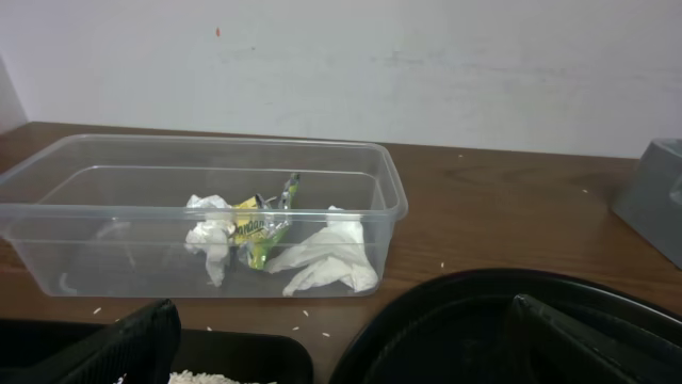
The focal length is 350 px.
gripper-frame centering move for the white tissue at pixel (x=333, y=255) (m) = 0.01 left, then 0.10 down
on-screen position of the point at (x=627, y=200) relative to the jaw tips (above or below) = above
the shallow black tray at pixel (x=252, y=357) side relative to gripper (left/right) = left
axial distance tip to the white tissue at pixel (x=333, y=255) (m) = 0.17
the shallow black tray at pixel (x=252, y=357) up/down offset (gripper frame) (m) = 0.13 down
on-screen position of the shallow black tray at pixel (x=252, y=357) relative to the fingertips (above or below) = below
